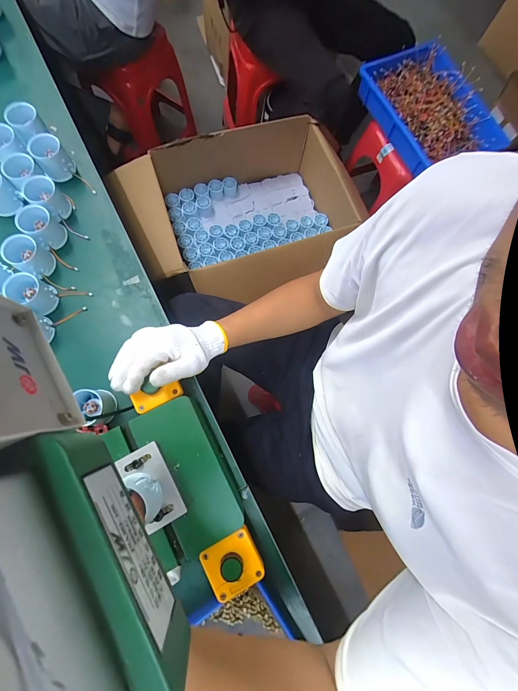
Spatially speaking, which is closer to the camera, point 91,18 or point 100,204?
point 100,204

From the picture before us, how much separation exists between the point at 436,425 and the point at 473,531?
84 mm

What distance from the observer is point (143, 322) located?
1.626 feet

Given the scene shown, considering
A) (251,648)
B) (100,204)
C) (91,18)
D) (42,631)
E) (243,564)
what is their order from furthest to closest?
(91,18)
(100,204)
(243,564)
(251,648)
(42,631)

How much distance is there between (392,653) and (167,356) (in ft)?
1.233

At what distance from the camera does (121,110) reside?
1.145 meters

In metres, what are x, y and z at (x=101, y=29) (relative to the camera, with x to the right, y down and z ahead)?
(-0.475, -0.953, 0.869)

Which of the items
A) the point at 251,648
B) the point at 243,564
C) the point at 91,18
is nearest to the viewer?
the point at 251,648

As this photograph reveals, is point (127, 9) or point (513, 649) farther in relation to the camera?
point (127, 9)

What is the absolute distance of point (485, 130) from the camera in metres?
0.919

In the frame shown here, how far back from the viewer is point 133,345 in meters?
0.417

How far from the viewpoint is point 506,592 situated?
204mm

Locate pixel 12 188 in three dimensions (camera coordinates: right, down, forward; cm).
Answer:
(-42.6, -27.3, 50.0)

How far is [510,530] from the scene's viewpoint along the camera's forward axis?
21.3 centimetres

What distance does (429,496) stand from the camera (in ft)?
0.895

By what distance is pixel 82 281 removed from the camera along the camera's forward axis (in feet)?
1.644

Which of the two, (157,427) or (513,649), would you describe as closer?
(513,649)

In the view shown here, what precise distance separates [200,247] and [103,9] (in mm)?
728

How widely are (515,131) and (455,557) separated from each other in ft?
7.253

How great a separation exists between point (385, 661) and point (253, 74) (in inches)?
62.16

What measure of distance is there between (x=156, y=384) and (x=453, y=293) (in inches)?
13.37

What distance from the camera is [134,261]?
0.520 m

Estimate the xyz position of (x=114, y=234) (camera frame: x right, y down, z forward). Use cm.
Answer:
(-26.5, -20.3, 53.1)
